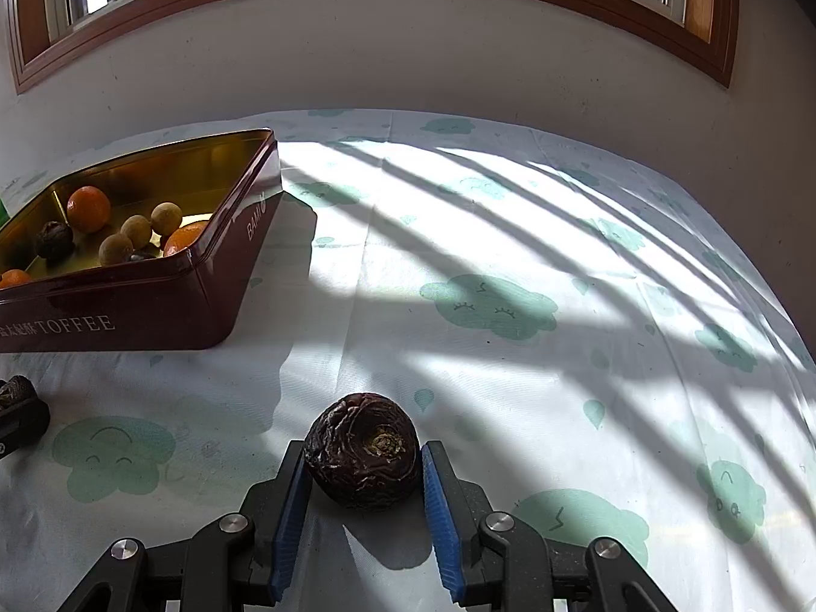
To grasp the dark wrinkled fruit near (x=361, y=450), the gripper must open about 3.5 cm.
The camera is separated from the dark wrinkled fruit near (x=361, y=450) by 10.7 cm.
